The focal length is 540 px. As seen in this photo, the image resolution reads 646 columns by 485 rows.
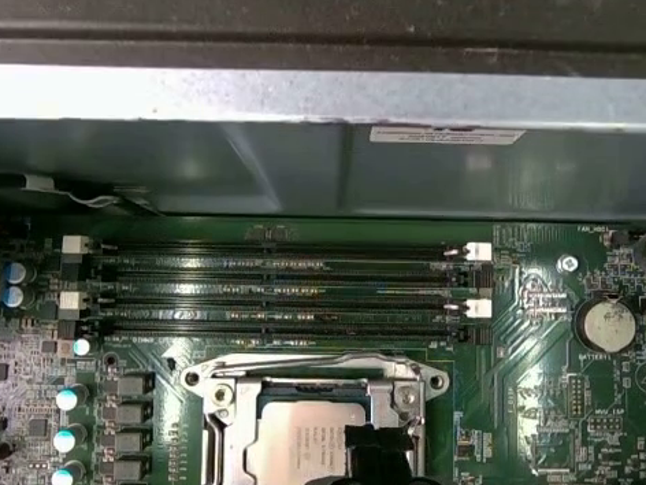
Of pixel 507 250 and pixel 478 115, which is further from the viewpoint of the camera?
pixel 507 250

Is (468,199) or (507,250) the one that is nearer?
(468,199)

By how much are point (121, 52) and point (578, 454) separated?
0.213m

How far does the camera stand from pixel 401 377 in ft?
0.677

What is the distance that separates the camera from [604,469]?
0.204m

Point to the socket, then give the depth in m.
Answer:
(219,376), 0.208 m

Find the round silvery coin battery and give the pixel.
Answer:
[605,322]

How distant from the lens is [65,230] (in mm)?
216

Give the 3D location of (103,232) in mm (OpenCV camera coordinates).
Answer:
(-86, -4, 215)

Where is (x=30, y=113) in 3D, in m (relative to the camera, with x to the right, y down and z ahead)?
(-0.036, -0.016, 0.067)

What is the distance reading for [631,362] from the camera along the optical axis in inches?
8.17

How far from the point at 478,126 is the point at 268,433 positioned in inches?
6.45

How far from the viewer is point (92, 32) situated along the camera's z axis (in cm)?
6.6

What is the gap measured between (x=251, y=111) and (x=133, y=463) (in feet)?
0.584

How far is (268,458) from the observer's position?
0.656 feet

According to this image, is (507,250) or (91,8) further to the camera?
(507,250)

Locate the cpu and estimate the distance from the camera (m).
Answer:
(294, 440), 0.200 m

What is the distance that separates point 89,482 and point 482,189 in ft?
0.591

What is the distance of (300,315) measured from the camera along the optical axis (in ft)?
0.690

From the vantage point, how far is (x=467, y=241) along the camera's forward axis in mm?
211
